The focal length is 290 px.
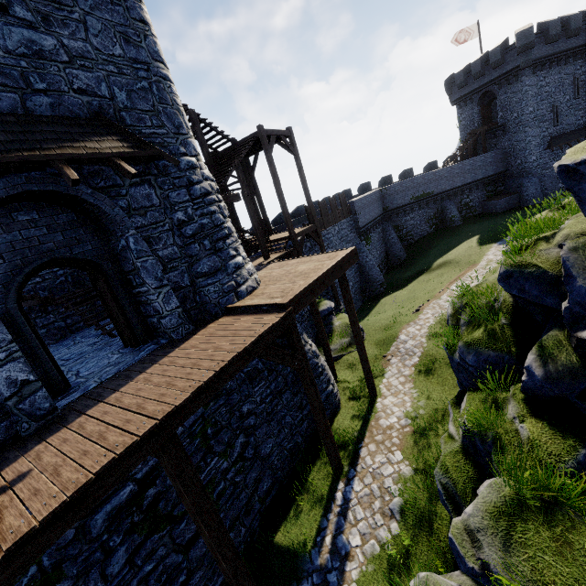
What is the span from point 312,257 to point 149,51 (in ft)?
26.7

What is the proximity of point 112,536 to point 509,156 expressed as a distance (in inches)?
1814

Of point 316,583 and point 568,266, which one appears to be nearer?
point 568,266

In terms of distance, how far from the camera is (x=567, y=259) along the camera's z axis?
19.7ft

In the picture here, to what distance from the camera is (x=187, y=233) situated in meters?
8.46

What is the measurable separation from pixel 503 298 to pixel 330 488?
753 centimetres

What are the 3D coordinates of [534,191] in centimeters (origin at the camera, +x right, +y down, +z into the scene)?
(2694, -1130, 3272)

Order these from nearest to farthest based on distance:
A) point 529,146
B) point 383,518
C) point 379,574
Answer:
point 379,574, point 383,518, point 529,146

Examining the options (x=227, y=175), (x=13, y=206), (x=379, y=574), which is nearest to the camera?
(x=13, y=206)

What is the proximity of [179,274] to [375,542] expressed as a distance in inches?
337

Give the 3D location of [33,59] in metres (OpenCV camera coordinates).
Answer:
(-5.33, -4.79, 6.02)

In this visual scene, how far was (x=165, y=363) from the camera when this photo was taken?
6633 mm

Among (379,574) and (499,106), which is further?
(499,106)

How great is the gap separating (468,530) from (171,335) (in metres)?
7.47

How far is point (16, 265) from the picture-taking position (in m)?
6.16

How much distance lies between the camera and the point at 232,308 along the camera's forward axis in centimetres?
870

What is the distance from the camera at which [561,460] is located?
4789 millimetres

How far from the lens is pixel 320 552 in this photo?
7.44m

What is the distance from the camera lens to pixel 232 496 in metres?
7.98

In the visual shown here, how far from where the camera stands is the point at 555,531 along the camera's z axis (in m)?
4.14

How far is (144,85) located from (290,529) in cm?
1286

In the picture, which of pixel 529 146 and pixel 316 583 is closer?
pixel 316 583

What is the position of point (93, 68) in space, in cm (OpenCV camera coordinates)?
(-472, -532, 694)
